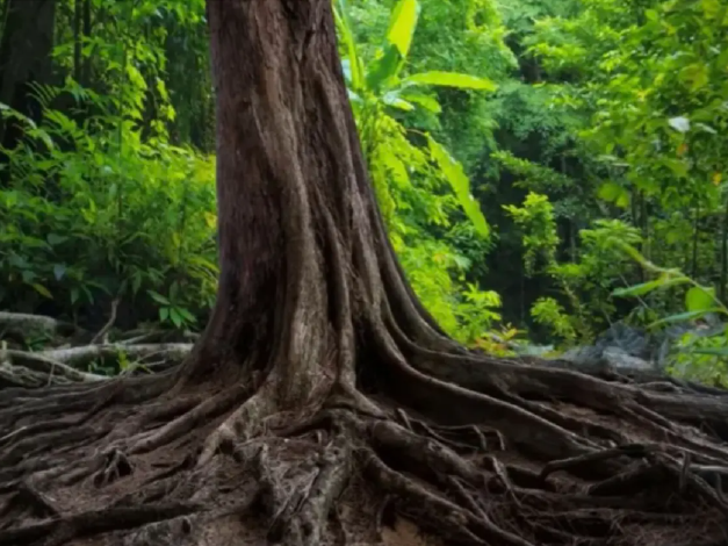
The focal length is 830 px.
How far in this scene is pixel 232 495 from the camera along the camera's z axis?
7.71ft

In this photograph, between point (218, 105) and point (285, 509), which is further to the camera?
point (218, 105)

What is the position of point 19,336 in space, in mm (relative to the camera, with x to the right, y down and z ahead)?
(-2401, 441, 5762)

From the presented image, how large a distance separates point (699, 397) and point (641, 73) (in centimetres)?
208

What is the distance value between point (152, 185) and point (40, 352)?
1879 millimetres

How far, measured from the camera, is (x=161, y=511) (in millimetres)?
2212

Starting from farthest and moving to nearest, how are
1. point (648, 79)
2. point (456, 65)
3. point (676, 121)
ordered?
point (456, 65), point (648, 79), point (676, 121)

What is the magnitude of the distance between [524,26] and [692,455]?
14.2 meters

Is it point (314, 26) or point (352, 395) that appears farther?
point (314, 26)

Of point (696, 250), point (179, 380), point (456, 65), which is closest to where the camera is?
point (179, 380)

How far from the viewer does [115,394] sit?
3.42 meters

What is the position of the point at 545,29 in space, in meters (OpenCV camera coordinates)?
(2.66, -3.57, 12.11)

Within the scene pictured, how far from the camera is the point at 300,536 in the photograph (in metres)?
2.07

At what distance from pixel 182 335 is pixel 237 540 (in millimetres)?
4120

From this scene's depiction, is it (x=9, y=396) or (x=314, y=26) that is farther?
(x=9, y=396)

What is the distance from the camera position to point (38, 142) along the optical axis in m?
8.22

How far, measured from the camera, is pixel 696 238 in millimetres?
6928

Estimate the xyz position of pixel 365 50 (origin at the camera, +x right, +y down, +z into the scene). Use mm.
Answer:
(14, -2739, 10172)

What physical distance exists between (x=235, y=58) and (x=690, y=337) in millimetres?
2119

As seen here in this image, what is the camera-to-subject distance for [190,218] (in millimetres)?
6601

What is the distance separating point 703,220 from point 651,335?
1686mm

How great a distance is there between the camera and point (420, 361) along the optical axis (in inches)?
124

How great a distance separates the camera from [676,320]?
201 centimetres
